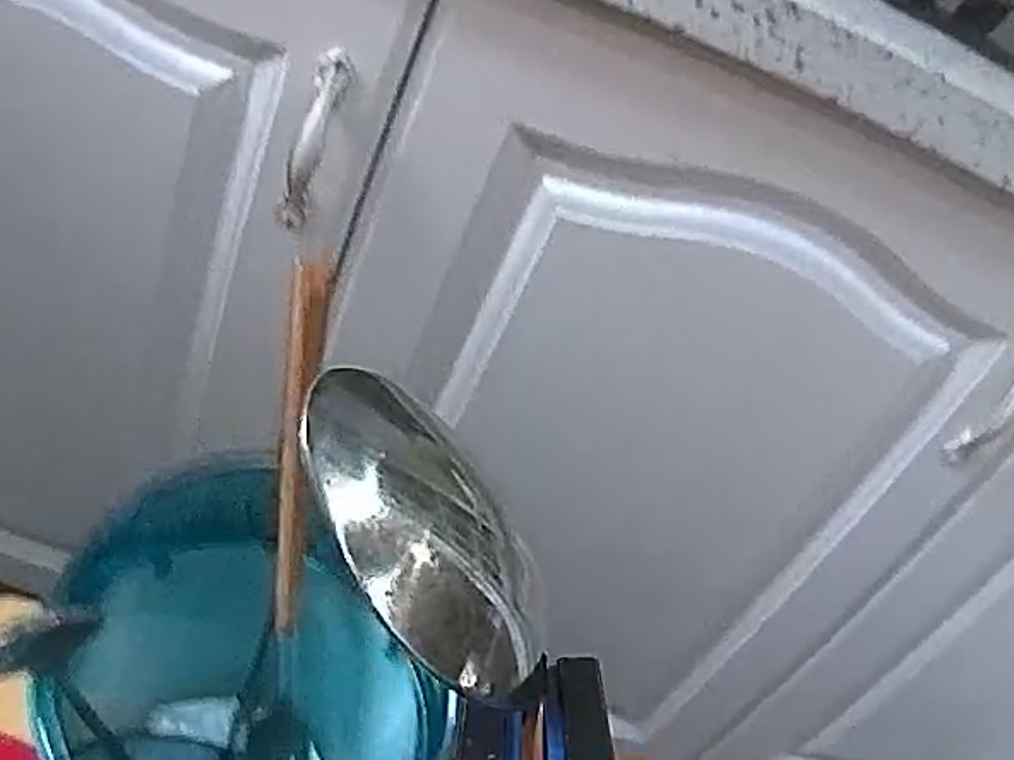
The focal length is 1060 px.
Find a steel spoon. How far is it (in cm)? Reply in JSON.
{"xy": [415, 536], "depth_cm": 11.8}
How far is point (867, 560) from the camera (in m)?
0.750
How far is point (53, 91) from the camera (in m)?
0.525
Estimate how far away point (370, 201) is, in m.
0.570
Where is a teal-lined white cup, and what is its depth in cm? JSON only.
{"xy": [230, 690], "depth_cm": 31.5}
